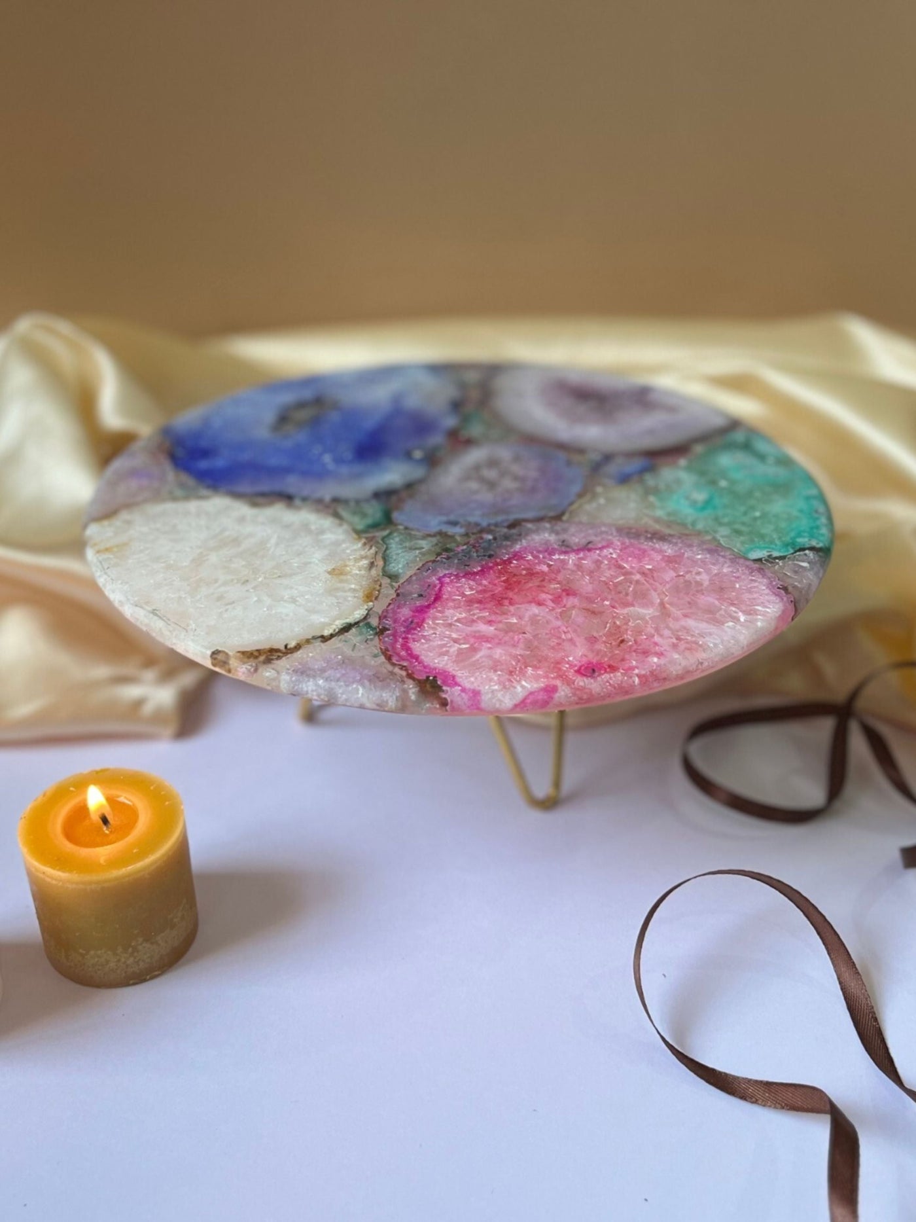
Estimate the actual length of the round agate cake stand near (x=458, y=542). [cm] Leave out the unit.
29.8
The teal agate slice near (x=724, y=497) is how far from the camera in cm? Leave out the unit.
77.7
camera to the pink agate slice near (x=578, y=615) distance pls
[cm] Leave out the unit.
69.3
